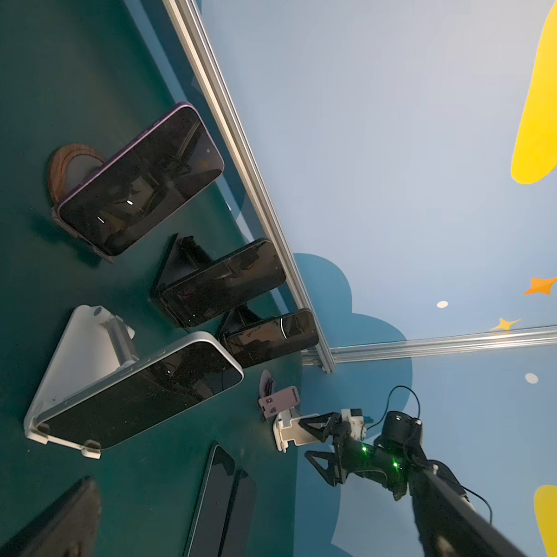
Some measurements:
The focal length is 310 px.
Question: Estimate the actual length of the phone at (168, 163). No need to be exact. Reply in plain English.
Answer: 0.14m.

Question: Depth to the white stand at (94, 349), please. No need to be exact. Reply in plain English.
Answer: Depth: 0.28m.

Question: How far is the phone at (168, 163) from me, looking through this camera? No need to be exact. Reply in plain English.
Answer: Roughly 0.26m.

